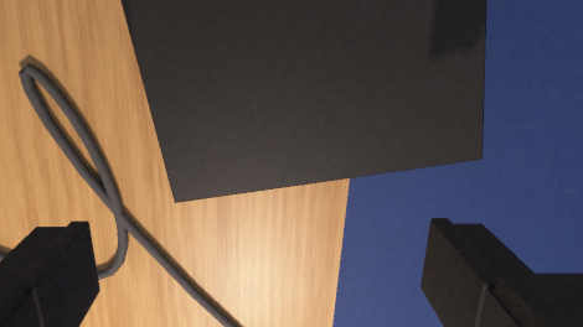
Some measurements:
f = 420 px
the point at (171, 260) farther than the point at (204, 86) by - 10.5 centimetres
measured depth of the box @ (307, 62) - 15.7 centimetres
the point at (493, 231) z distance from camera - 26.7 centimetres
